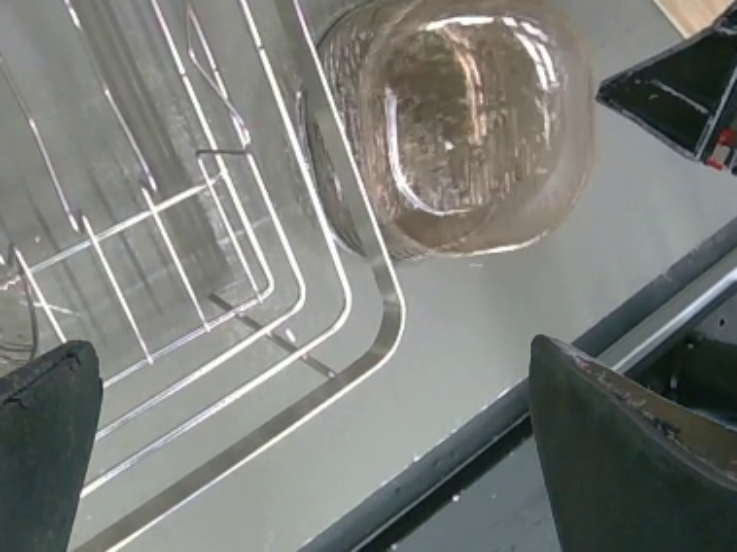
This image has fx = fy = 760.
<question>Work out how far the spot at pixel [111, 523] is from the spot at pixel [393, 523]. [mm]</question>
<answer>189 millimeters</answer>
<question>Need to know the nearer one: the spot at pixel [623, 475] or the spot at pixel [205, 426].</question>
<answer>The spot at pixel [623, 475]</answer>
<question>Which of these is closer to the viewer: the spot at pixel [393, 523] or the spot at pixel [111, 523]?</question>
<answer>The spot at pixel [111, 523]</answer>
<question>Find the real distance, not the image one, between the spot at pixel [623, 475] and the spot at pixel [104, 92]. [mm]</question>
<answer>302 millimeters</answer>
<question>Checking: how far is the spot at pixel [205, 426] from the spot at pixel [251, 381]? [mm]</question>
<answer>33 millimeters</answer>
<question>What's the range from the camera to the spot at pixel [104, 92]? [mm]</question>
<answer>339 millimeters</answer>
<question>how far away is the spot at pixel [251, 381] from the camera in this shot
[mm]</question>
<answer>397 millimeters</answer>
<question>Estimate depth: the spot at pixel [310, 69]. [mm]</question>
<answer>388 millimeters</answer>
